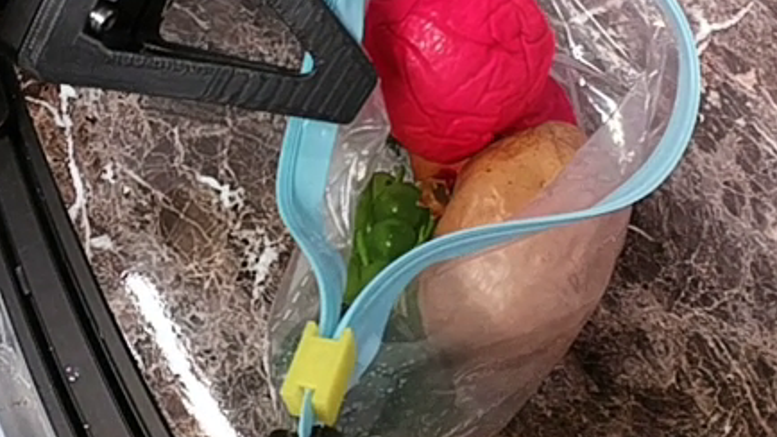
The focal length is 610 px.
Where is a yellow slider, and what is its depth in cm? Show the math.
Pixel: (321, 373)
Edges: (290, 362), (350, 382)
Apparent span = sqrt((350 - 290)^2 + (382 - 362)^2) = 63 px
True span ≈ 1.0 cm
Depth = focal length * true span / apparent span = 610 * 1.0 / 63 = 9.7 cm
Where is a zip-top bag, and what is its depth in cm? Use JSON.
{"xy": [536, 301], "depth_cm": 15.7}
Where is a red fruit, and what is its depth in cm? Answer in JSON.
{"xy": [459, 49], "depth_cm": 16.5}
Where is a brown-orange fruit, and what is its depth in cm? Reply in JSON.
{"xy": [509, 181], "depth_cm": 16.9}
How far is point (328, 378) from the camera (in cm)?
9.3
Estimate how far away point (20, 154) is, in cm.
36.3
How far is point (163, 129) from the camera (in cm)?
34.4
